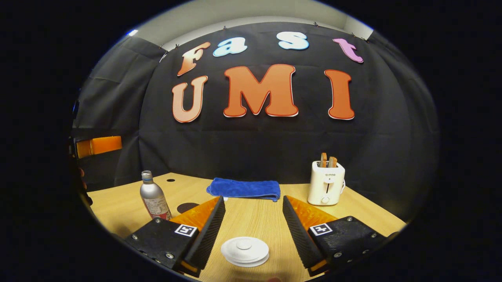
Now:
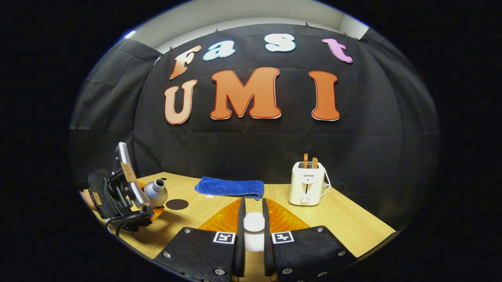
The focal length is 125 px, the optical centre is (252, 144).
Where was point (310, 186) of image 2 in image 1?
[331, 185]
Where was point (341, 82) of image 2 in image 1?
[354, 81]
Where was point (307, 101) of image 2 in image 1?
[323, 99]
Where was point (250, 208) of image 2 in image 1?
[269, 209]
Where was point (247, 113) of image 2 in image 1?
[263, 111]
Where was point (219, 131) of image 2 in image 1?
[231, 129]
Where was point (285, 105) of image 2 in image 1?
[302, 103]
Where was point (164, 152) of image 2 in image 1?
[172, 151]
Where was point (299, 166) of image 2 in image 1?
[318, 165]
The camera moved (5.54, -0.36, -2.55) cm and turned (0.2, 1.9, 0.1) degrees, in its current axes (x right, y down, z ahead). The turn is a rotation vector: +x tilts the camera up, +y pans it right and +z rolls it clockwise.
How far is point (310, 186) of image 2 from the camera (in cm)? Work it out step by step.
In image 1: (331, 185)
Lens distortion: too large to triangulate
Estimated depth ~ 35.9 cm
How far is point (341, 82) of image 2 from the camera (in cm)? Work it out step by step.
In image 1: (354, 81)
Lens distortion: too large to triangulate
Estimated depth ~ 44.4 cm
